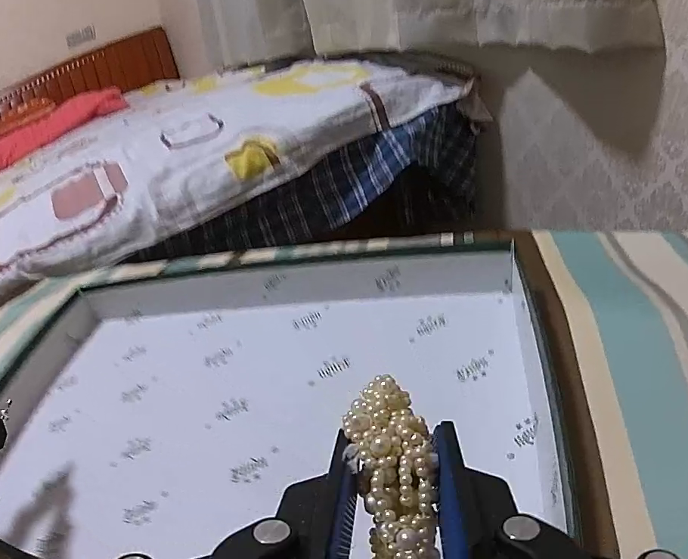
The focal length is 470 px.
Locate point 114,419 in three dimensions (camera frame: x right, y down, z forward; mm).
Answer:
(-141, 80, 246)

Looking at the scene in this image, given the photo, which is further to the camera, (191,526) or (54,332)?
(54,332)

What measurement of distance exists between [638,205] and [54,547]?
2.826 ft

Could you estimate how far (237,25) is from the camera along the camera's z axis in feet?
4.092

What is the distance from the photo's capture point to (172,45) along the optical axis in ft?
7.654

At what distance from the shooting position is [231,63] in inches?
56.13

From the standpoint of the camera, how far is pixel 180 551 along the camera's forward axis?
16.6 cm

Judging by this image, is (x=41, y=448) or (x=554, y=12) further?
(x=554, y=12)

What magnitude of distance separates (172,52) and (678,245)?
274.5 cm

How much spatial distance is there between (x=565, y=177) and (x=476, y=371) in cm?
69.9

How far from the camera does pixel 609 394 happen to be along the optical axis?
0.188 m

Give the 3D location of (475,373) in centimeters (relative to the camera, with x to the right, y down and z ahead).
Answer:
(6.6, 4.6, 22.1)

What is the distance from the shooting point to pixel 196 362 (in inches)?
10.84

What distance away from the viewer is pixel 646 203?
2.143ft

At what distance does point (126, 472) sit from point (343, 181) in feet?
2.145

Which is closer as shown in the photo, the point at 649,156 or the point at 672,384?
the point at 672,384

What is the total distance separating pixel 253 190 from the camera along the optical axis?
69.4cm
